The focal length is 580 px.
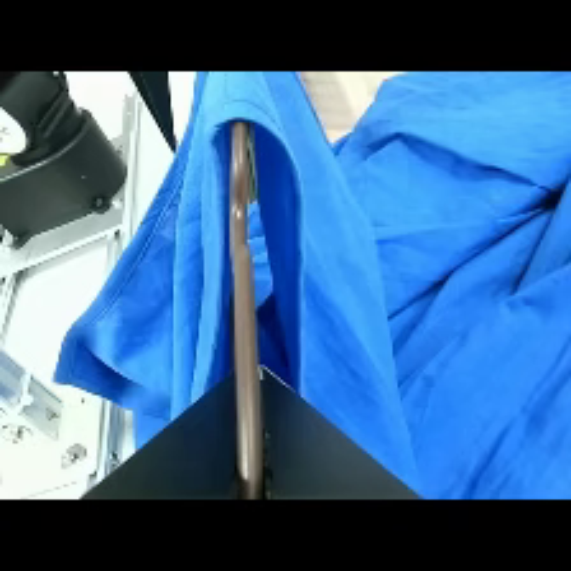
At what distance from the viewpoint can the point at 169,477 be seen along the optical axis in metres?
0.11

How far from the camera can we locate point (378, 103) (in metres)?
0.55

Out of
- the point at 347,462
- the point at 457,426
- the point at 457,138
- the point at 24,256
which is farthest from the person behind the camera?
the point at 24,256

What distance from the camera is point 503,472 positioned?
31.0 cm

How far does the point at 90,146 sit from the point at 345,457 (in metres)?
0.56

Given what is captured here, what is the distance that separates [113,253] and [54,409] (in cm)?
19.1

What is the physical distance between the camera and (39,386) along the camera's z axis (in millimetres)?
449

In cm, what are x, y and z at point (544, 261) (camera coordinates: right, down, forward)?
(18.6, -3.5, 36.8)

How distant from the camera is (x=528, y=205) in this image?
0.41m

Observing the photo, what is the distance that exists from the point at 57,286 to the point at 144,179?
160mm

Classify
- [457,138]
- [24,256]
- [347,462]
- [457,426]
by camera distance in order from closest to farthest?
[347,462], [457,426], [457,138], [24,256]

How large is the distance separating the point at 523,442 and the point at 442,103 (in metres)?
0.33

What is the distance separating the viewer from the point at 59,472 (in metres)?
0.43

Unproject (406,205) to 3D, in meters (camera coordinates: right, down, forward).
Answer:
(0.119, -0.084, 0.439)

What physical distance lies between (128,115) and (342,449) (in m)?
0.75

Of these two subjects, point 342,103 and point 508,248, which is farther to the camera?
point 342,103

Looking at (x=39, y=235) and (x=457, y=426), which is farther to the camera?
(x=39, y=235)

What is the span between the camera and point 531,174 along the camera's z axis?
1.387ft

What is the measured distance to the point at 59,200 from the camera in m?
0.62

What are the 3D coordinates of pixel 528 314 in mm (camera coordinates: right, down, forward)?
(168, -2, 351)

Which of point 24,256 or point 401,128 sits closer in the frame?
point 401,128

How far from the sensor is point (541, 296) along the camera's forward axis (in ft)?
1.15

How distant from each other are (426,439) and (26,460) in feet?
0.99
